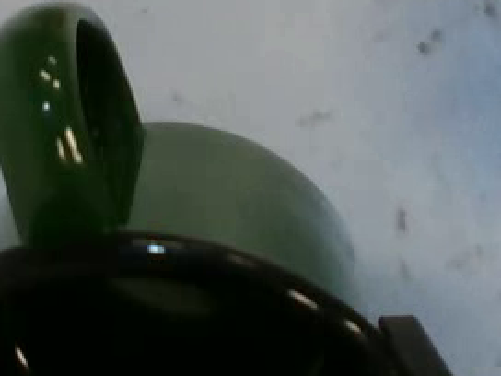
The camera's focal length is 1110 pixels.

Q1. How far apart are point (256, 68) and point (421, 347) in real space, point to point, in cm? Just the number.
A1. 11.5

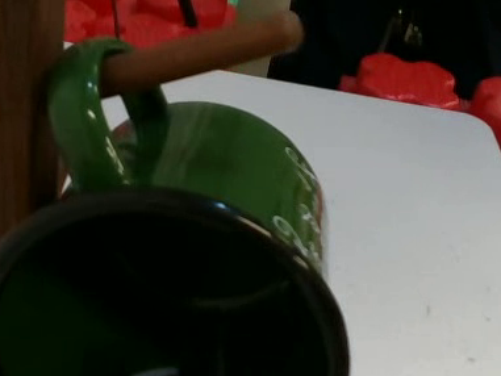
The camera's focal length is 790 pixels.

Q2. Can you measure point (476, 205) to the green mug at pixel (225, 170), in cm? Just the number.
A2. 54.3

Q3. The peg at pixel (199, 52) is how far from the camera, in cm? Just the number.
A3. 17.5

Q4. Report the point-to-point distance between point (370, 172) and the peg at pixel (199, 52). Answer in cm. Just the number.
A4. 54.9

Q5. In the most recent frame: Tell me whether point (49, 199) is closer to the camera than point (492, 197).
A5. yes

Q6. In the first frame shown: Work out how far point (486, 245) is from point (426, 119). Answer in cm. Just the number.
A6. 3.1

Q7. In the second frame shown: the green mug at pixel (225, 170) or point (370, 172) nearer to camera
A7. green mug at pixel (225, 170)

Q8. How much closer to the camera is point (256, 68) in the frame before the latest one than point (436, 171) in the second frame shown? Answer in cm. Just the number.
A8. 46.9

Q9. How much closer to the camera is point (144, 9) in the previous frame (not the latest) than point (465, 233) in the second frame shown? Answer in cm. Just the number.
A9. 38.7

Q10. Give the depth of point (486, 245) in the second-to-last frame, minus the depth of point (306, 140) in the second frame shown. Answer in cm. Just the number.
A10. -49.5

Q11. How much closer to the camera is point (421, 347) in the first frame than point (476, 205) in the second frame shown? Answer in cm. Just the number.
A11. 53.3

